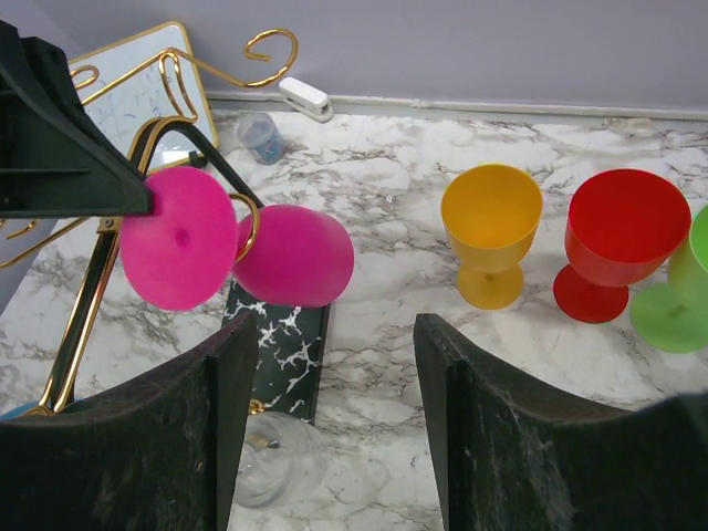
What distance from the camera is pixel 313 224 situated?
33.3cm

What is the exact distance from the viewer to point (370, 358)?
0.511 metres

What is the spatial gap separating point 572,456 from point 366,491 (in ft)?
1.492

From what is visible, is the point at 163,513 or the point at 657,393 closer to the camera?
the point at 163,513

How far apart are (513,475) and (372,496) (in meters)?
0.438

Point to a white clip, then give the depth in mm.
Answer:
[303,97], 672 mm

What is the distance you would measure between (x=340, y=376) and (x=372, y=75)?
44.3 centimetres

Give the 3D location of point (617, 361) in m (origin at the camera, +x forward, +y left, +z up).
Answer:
(0.439, -0.266, -0.095)

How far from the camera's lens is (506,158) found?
0.573 meters

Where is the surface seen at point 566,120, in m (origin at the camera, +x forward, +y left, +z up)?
(0.574, -0.280, 0.196)

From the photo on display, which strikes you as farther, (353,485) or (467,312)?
(467,312)

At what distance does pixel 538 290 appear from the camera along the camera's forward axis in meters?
0.491

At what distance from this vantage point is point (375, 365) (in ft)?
1.656

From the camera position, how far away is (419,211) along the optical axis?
1.886 feet

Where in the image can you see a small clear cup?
(261,134)

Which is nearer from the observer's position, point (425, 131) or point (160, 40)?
point (425, 131)

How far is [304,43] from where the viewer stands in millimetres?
637

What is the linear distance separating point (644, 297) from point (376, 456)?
32.9 cm

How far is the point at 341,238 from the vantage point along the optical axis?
0.349 metres
